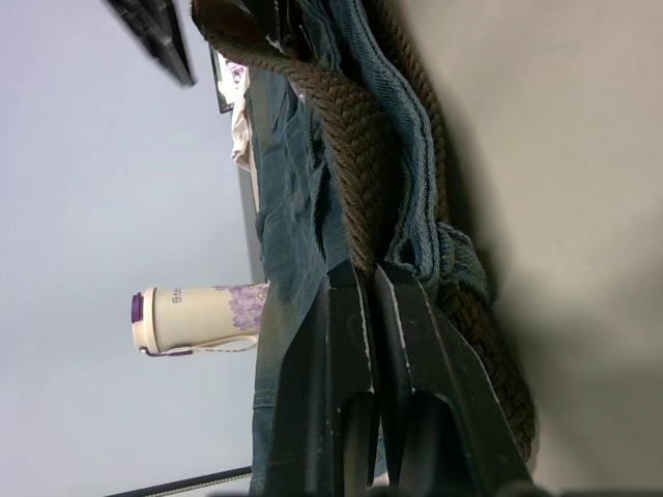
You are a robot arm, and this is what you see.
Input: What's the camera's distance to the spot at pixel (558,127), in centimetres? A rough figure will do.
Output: Around 9 cm.
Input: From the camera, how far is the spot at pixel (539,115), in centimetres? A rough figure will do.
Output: 9 cm from the camera.
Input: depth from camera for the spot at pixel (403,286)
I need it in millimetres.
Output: 78 mm, roughly.
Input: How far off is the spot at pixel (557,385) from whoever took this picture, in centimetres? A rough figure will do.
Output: Roughly 9 cm from the viewpoint.
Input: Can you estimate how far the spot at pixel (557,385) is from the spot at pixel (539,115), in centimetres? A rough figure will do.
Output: Around 6 cm, point to point.
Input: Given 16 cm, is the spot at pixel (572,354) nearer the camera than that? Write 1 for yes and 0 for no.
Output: 1
